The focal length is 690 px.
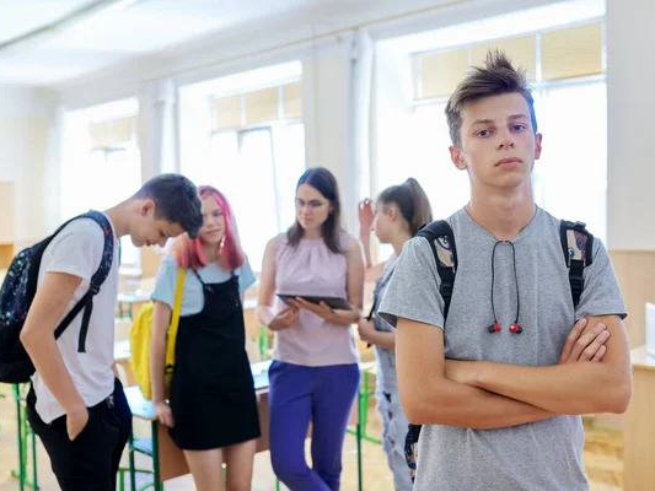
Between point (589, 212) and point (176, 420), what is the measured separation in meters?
3.86

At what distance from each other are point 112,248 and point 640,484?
2.35m

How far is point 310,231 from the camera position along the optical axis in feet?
9.35

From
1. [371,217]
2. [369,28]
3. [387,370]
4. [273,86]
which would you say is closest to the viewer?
[387,370]

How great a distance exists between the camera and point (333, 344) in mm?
2693

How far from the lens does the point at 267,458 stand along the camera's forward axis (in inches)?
169

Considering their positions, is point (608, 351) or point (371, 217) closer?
point (608, 351)

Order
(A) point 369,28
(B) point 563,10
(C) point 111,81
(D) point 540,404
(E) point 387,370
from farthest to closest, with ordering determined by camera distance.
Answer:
(C) point 111,81 → (A) point 369,28 → (B) point 563,10 → (E) point 387,370 → (D) point 540,404

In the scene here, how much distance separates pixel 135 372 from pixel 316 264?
831mm

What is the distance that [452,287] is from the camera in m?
1.23

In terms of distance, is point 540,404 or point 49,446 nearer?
point 540,404

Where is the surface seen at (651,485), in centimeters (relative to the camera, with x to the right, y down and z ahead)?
(135, 100, 285)

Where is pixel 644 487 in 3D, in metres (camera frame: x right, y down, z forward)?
(1.33, 1.02, 2.88)

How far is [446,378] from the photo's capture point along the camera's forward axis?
1.23 m

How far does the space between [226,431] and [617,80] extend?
3.54 meters

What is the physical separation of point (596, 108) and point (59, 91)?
826cm

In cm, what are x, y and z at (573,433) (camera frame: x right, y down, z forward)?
(44, 34, 124)

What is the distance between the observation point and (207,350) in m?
2.46

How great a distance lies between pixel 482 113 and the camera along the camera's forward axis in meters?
1.25

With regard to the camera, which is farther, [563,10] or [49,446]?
[563,10]

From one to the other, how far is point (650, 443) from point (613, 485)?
3.63ft

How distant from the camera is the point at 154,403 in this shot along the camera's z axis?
251cm

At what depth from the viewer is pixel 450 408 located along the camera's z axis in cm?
121
